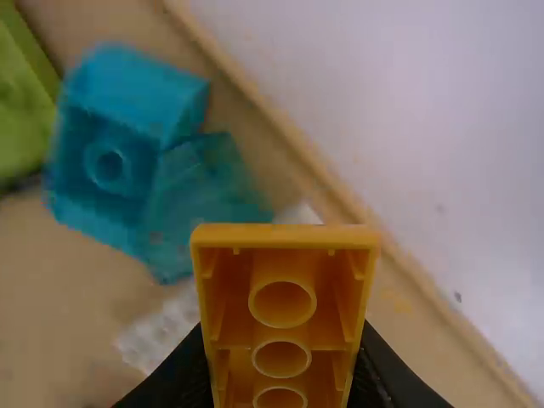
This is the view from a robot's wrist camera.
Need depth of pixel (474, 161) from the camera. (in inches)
4 inches.
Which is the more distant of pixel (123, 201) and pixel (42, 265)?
Pixel (42, 265).
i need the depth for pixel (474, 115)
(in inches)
4 inches.
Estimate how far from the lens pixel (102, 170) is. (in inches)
4 inches.
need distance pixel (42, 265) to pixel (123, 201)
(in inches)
3 inches.
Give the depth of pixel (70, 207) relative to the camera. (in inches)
4 inches.
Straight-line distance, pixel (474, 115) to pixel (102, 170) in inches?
4 inches.
